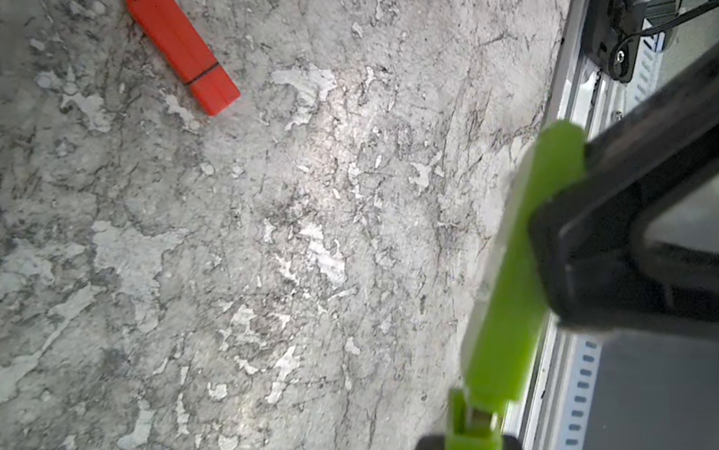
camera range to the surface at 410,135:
31.4 cm.
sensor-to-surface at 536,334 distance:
7.8 cm.
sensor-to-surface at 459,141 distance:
33.5 cm.
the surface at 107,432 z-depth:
25.1 cm.
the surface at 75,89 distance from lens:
22.8 cm.
